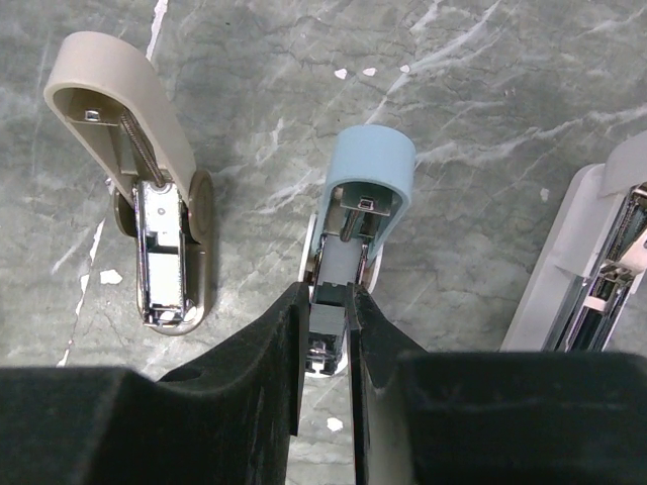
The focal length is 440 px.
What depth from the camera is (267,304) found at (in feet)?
0.60

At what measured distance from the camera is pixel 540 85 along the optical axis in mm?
164

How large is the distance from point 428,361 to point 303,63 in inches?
5.96

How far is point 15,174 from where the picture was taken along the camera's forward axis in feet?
0.57

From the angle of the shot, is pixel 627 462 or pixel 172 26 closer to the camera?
pixel 627 462

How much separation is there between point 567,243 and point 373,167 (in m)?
0.10

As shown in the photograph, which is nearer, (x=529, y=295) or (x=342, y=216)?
(x=342, y=216)

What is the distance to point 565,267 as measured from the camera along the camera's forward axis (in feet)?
0.53

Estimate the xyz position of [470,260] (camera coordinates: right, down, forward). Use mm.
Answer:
(60, 7, 177)

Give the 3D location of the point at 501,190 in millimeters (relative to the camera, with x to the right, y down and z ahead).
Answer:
(71, -21, 172)

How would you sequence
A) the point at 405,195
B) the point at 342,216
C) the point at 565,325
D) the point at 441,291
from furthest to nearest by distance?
the point at 441,291 > the point at 565,325 > the point at 342,216 > the point at 405,195

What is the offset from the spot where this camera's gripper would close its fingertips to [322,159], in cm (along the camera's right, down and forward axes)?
(-0.2, -5.0, 2.1)

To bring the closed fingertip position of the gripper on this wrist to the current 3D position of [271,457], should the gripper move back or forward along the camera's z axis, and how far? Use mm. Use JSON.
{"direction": "back", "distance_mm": 69}

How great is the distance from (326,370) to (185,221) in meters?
0.08

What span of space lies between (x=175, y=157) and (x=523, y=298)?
14.2 centimetres

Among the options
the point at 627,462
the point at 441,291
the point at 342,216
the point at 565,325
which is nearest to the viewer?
the point at 627,462

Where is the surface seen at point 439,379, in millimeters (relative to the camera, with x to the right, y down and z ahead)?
(9, 11, 33)

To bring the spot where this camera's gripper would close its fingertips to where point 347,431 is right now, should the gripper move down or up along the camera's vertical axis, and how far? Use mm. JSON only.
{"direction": "down", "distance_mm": 65}

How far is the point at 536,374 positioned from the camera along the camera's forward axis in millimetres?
33

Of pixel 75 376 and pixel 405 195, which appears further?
pixel 405 195

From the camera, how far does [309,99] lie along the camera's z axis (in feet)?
0.55

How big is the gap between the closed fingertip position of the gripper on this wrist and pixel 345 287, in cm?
1.0

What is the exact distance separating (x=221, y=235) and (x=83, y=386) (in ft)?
0.48

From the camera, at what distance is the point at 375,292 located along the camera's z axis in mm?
180

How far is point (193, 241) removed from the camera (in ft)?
0.53

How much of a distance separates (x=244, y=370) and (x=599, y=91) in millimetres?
169

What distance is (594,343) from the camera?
6.05 inches
